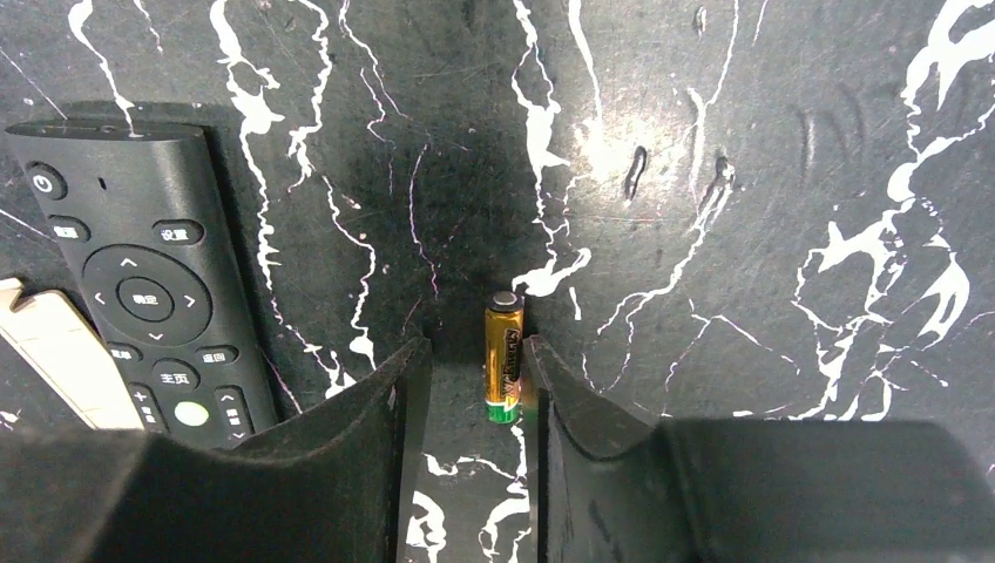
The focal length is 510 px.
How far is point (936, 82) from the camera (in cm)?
11.3
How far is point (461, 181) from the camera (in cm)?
12.4
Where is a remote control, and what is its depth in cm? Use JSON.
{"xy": [122, 182], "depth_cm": 10.9}
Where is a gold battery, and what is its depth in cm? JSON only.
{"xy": [506, 305], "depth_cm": 13.9}
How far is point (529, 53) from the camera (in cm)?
10.9
